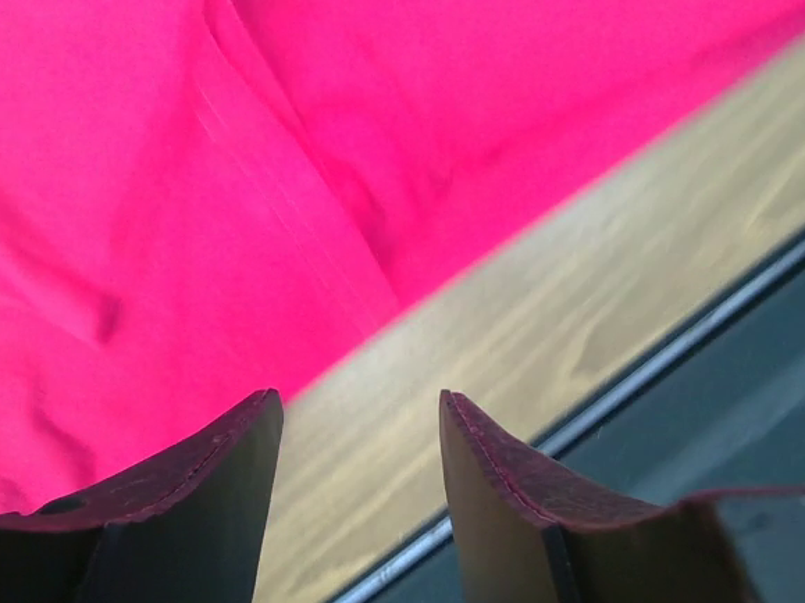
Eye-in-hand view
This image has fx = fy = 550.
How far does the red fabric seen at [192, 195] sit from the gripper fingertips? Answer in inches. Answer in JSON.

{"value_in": 4.4}

